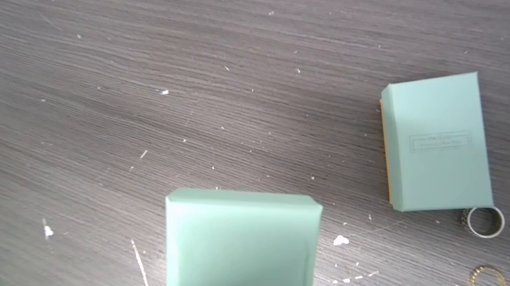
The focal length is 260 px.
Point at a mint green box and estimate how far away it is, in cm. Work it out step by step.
Position in the image: (439, 177)
Edge pixels: (426, 79), (442, 208)
Size in the image = √((442 − 426)² + (208 − 79)²) = 130 px
Physical size ≈ 7.7 cm
Depth = focal length × physical size / size in the image = 260 × 7.7 / 130 = 15.4 cm
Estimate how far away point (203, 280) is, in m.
0.080
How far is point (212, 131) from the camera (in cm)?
22.8
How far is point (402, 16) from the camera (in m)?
0.196
